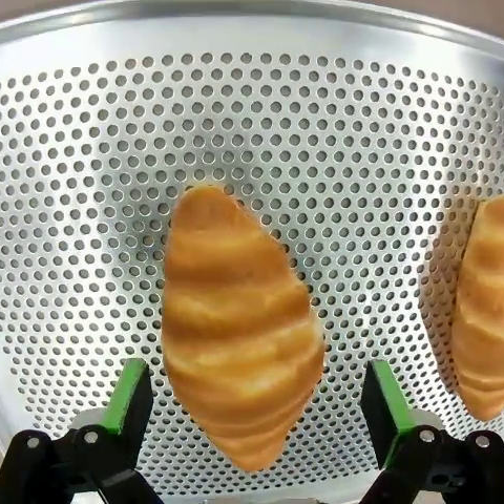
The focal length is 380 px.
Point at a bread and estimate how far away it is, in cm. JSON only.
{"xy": [242, 336], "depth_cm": 13.6}
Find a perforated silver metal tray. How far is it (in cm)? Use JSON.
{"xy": [360, 123], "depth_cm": 15.8}
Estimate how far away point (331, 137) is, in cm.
16.0
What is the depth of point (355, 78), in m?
0.150
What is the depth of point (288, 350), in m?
0.141
